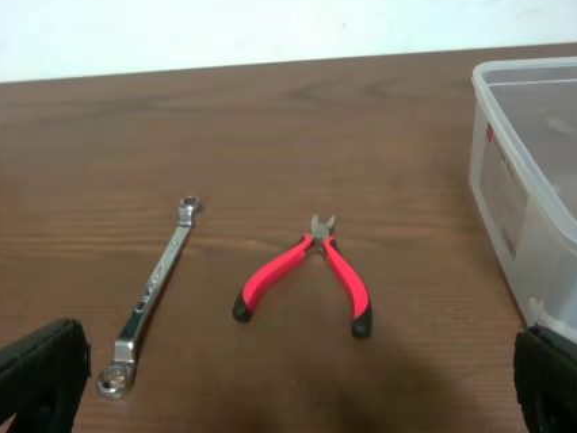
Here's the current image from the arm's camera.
| gripper move toward the wrench at (117, 375) | left 108mm; down 137mm; forward 112mm |
| the red pliers from gripper fingertips | 234mm |
